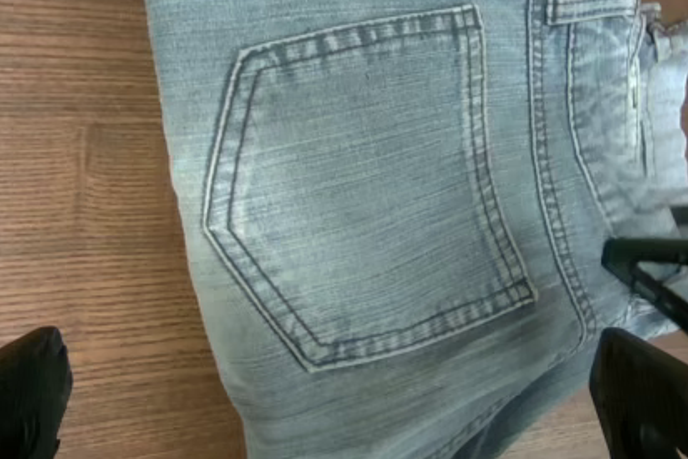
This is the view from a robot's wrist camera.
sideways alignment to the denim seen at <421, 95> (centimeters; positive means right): 4
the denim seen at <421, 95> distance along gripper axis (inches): 7
